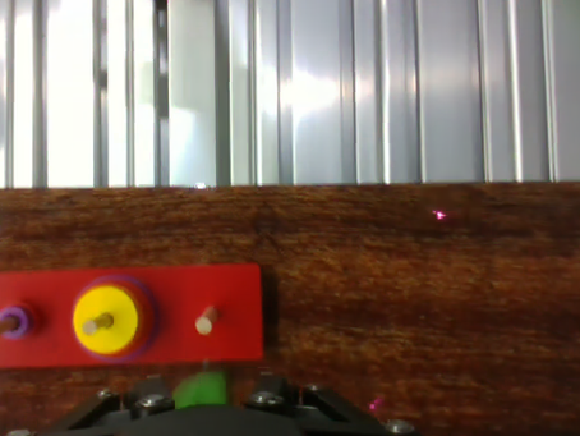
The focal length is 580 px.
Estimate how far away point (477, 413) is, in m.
0.34
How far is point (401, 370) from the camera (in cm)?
34.5
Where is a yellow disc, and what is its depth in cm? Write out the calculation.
Location: (106, 299)
Opposite edges: (82, 295), (130, 343)
Span in pixels = sqrt((130 - 82)**2 + (343 - 295)**2) = 68 px
Actual span ~ 3.8 cm
Depth = focal length * actual span / span in pixels = 580 * 3.8 / 68 = 32.4 cm
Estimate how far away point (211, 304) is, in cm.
34.4
